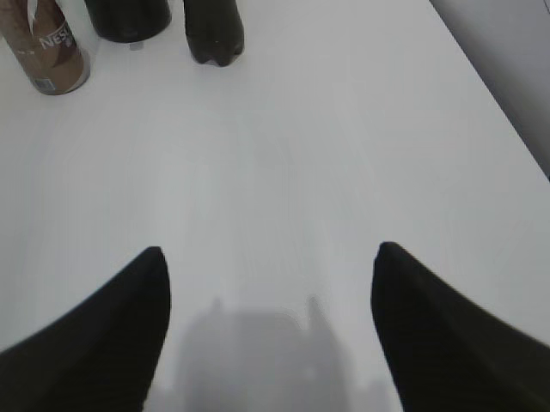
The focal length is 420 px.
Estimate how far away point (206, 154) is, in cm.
36.6
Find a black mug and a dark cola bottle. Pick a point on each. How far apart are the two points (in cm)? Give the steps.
Black mug: at (119, 21), depth ≈ 44.1 cm
Dark cola bottle: at (215, 30), depth ≈ 40.6 cm
Gap across the image ≈ 10.7 cm
Depth gap = 44.1 − 40.6 = 3.5 cm
Total distance = √(gap across the image² + depth gap²) = √(10.7² + 3.5²) = 11.3 cm
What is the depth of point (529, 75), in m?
0.440
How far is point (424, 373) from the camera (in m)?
0.088
